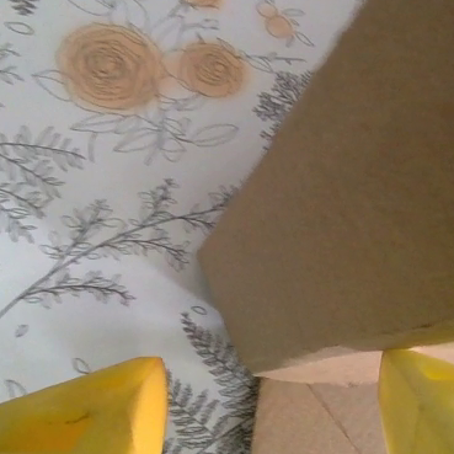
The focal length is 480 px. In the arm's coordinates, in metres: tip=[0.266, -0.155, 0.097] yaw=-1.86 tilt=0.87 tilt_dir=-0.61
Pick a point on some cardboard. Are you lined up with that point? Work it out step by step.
Cardboard: pixel (434, 199)
Going straight down, the gripper lands at: (191, 379)
Offset right in the image ≈ 0.007 m
Offset up in the image ≈ 0.022 m
Image right, in the arm's axes = (cos(yaw), sin(yaw)) = (cos(-1.86), sin(-1.86)) = (-0.285, -0.958)
Image up, in the arm's axes = (-sin(yaw), cos(yaw)) = (0.958, -0.285)
Move = offset right × image right + offset up × image up = 0.007 × (-0.285, -0.958) + 0.022 × (0.958, -0.285) = (0.019, -0.013) m
New position = tip + move = (0.266, -0.155) + (0.019, -0.013) = (0.285, -0.168) m
Length of the move = √(0.019² + (-0.013)²) = 0.023 m
Lined up (within 0.02 m)? 0.023 ≥ 0.02, so no
